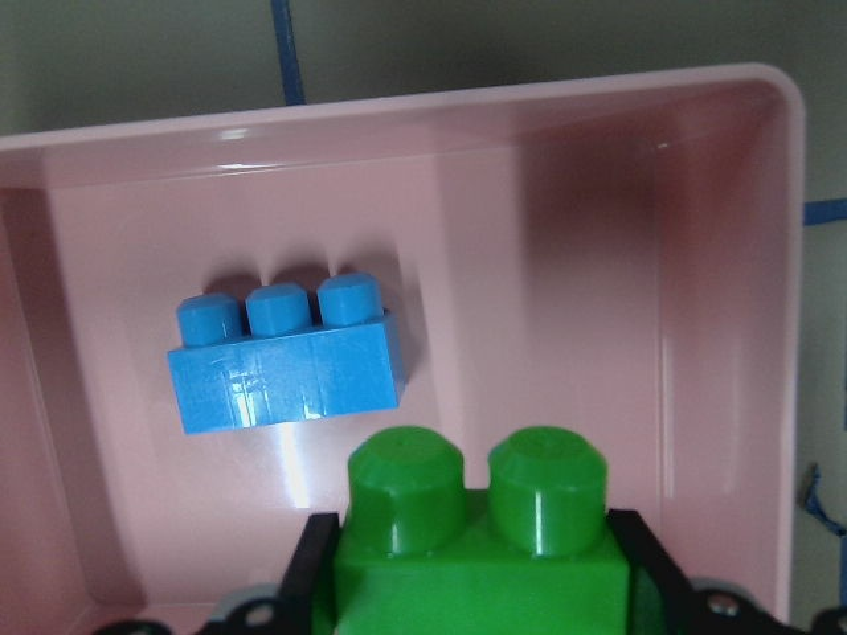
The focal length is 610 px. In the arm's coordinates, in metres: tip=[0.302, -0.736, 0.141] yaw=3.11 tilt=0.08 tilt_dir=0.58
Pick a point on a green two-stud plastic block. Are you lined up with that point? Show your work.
Green two-stud plastic block: pixel (516, 558)
Spot straight below the gripper: (472, 540)
Offset right in the image ≈ 0.010 m
Offset up in the image ≈ 0.013 m (measured in the arm's xy plane; from this camera angle, the point appears below the landing spot)
Image right, in the arm's axes = (cos(yaw), sin(yaw)) = (cos(3.11), sin(3.11)) = (-1.000, 0.032)
Image up, in the arm's axes = (-sin(yaw), cos(yaw)) = (-0.032, -1.000)
Move = offset right · image right + offset up · image up = 0.010 · (-1.000, 0.032) + 0.013 · (-0.032, -1.000) = (-0.010, -0.013) m
New position = tip + move = (0.302, -0.736) + (-0.010, -0.013) = (0.292, -0.749) m
Distance to move = √((-0.010)² + (-0.013)²) = 0.016 m
Lined up (within 0.02 m)? 0.016 < 0.02, so yes
